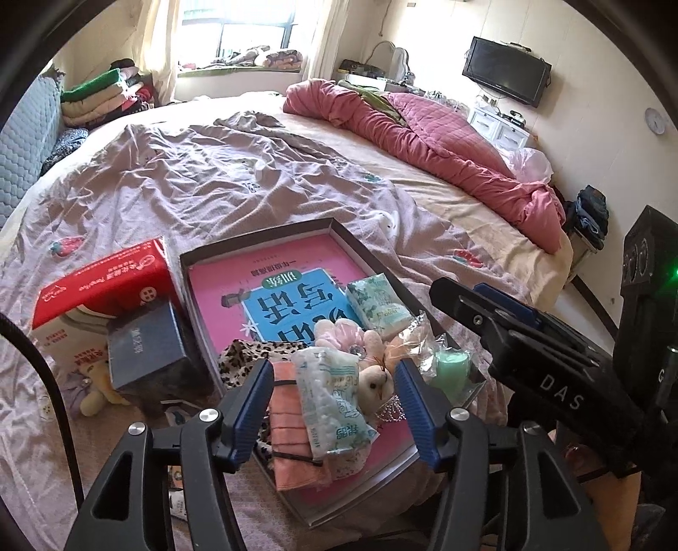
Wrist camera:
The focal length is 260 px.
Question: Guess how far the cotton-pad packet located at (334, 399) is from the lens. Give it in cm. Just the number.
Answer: 15.6

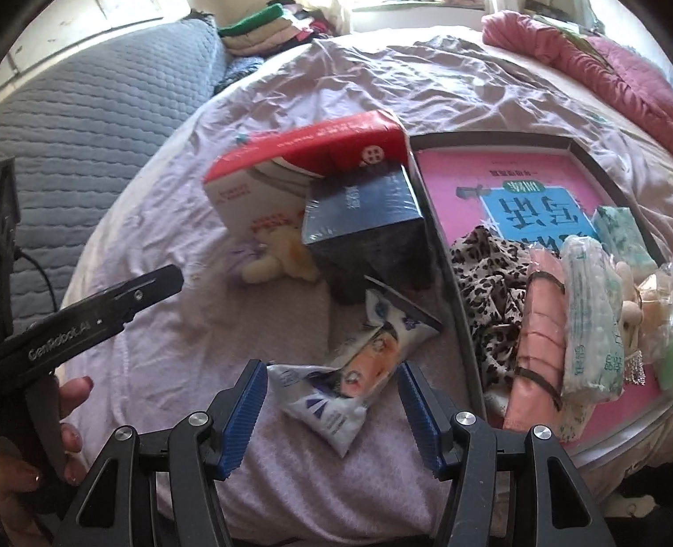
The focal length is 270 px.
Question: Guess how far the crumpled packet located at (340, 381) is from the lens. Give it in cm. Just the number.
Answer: 14.4

